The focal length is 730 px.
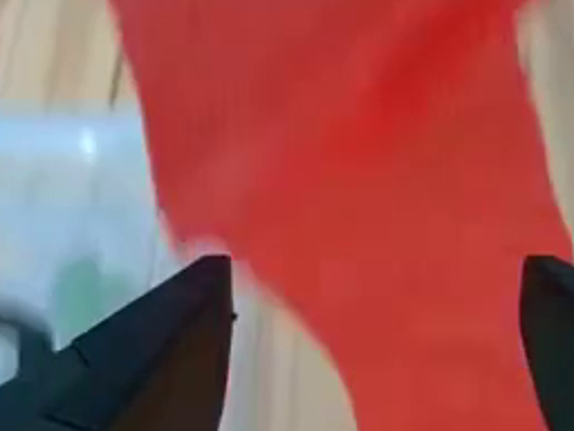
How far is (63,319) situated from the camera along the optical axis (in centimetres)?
25.1

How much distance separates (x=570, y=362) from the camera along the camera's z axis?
9.0cm

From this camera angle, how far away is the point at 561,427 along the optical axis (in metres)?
0.094

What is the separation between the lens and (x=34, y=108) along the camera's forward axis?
471 millimetres

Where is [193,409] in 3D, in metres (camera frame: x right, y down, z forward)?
(-0.011, 0.023, 0.087)

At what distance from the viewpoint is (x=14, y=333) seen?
0.820 feet

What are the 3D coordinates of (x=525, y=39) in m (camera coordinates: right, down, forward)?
(0.144, -0.106, 0.430)

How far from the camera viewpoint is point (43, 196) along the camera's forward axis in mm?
269

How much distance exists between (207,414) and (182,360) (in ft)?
0.047

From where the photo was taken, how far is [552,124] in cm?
40.9

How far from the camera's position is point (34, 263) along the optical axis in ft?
0.852

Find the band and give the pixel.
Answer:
[330,95]

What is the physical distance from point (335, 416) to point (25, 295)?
0.586ft
